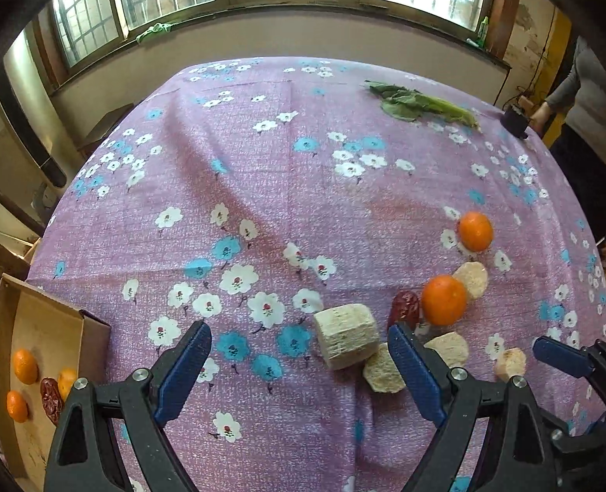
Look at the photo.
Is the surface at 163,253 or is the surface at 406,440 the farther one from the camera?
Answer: My answer is the surface at 163,253.
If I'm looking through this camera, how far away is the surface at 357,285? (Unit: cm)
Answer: Roughly 15.9cm.
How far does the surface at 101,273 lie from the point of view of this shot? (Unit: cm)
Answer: Close to 15.9cm.
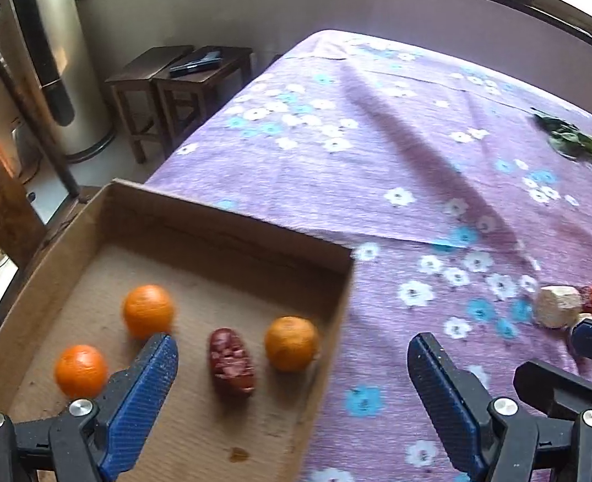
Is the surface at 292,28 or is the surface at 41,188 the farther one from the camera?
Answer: My answer is the surface at 41,188.
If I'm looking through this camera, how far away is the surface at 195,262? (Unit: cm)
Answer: Roughly 24.5cm.
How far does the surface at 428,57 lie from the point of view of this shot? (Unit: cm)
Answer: Close to 51.6cm.
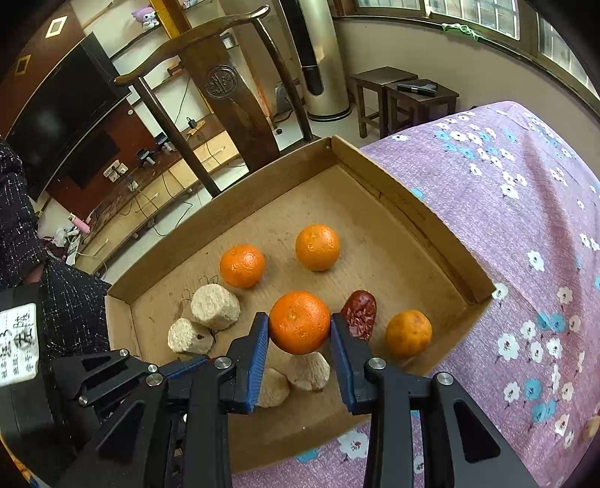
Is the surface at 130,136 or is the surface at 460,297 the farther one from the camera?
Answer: My answer is the surface at 130,136.
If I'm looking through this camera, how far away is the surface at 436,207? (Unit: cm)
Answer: Roughly 19.7cm.
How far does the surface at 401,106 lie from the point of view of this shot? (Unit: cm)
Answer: Close to 112.0cm.
